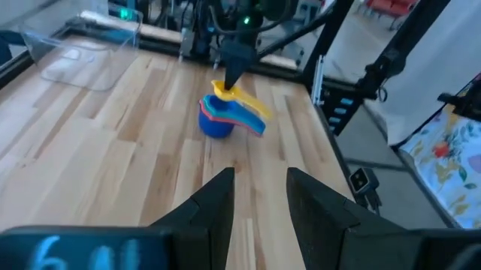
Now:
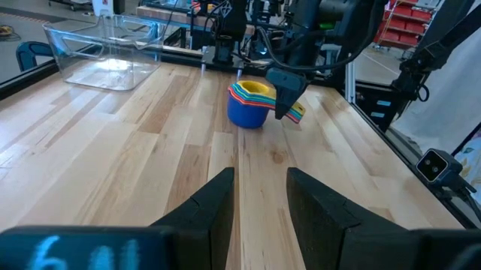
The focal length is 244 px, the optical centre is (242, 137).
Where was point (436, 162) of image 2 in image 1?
[362, 178]
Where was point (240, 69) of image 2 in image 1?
[216, 63]
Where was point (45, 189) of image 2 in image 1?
[41, 201]
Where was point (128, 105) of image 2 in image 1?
[107, 108]
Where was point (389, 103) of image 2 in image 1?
[352, 101]
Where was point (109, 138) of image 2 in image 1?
[91, 147]
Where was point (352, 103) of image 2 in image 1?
[316, 103]
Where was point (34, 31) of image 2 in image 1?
out of view
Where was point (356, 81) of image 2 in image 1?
[324, 78]
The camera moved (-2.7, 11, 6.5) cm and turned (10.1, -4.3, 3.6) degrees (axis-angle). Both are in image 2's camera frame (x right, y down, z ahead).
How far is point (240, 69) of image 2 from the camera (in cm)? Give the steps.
In image 1: (216, 63)
Lens distortion: small
Without the rotation = (216, 63) rotated by (-10.1, 4.3, -3.6) degrees = (232, 109)
Disparity in y = 109 - 69 = 40 px
Pixels from centre = 109 - 137 = -28 px
Depth = (focal length × move down - pixels from centre × move ahead) / disparity = (244 × 11 - (-28) × 6.5) / 40 = (2684 - (-182)) / 40 = 2866 / 40 = 71.7 cm
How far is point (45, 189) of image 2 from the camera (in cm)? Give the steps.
In image 1: (41, 201)
Lens distortion: small
Without the rotation = (41, 201) rotated by (-10.1, 4.3, -3.6) degrees = (64, 257)
Disparity in y = 257 - 189 = 68 px
Pixels from centre = 257 - 137 = 120 px
Depth = (focal length × move down - pixels from centre × move ahead) / disparity = (244 × 11 - 120 × 6.5) / 68 = (2684 - 780) / 68 = 1904 / 68 = 28.0 cm
